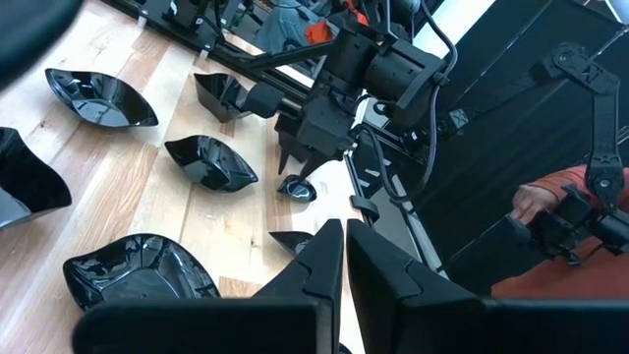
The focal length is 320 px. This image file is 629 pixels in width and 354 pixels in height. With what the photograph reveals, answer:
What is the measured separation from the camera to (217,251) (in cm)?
32.1

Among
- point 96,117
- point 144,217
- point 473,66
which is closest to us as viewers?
point 144,217

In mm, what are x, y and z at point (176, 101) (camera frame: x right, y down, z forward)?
(-198, -111, 449)

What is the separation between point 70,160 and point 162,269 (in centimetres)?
14.9

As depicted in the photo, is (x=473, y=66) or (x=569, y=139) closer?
(x=569, y=139)

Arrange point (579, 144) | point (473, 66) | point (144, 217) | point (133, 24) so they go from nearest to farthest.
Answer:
point (144, 217), point (133, 24), point (579, 144), point (473, 66)

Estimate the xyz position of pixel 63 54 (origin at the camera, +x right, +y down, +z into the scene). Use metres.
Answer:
(-0.309, -0.153, 0.384)

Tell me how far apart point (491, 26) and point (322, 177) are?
2584 mm

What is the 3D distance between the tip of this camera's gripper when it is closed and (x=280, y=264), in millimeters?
264

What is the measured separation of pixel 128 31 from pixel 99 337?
59.7 cm

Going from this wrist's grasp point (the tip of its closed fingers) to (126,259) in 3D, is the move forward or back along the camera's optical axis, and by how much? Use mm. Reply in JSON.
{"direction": "forward", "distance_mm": 129}

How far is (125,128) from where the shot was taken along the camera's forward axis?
1.184ft

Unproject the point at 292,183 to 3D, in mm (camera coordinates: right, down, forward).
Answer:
(-34, 5, 454)

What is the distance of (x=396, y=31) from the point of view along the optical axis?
335mm

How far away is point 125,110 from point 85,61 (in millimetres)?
111

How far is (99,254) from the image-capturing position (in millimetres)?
232

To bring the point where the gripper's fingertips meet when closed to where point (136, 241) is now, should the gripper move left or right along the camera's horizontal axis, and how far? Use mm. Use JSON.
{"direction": "left", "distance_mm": 150}

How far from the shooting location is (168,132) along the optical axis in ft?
1.307

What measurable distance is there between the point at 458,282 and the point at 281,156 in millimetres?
2015

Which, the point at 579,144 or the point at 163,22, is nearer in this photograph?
the point at 163,22

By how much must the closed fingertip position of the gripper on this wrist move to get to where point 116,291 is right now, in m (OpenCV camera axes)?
(-0.156, 0.062, 0.120)

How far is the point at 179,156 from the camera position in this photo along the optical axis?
0.351m

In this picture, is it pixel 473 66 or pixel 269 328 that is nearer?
pixel 269 328

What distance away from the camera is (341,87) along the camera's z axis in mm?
361

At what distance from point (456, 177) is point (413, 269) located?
249.9cm

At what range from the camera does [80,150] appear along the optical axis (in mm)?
307

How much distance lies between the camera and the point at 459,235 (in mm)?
2193
